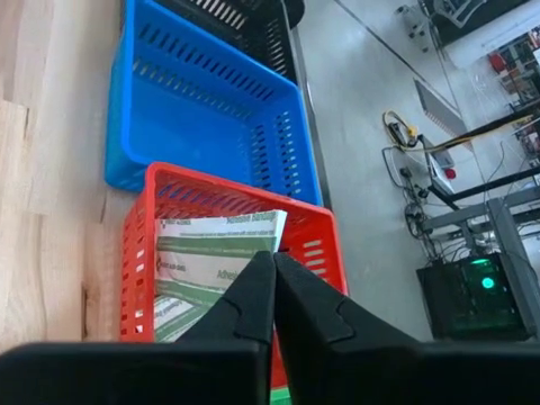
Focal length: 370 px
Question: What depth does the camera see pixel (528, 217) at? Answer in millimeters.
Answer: 2679 mm

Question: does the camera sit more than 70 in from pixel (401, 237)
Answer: yes

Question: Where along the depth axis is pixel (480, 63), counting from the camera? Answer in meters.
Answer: 4.810 m

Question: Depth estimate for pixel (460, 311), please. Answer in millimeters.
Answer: 2345 mm

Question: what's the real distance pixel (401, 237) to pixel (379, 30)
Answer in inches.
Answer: 86.1 in

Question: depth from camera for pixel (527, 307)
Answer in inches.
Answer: 84.1 in

